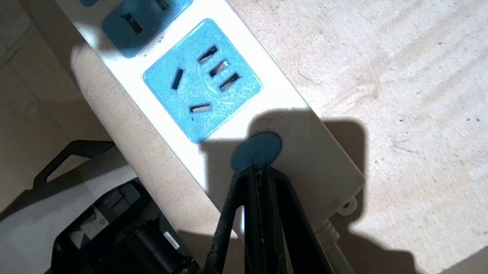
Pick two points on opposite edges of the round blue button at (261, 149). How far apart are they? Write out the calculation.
True size: about 2.2 cm
Edges: (230, 159), (282, 144)
Size in pixels = sqrt((282 - 230)^2 + (159 - 144)^2) = 54 px
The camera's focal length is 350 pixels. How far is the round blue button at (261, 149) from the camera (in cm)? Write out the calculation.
Distance = focal length * true size / size in pixels = 350 * 2.2 / 54 = 14.3 cm
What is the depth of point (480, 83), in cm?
13.2
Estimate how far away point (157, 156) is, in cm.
15.8
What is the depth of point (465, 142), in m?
0.135
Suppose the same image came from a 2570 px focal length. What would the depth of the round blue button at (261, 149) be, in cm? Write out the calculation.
Distance = focal length * true size / size in pixels = 2570 * 2.2 / 54 = 104.7 cm
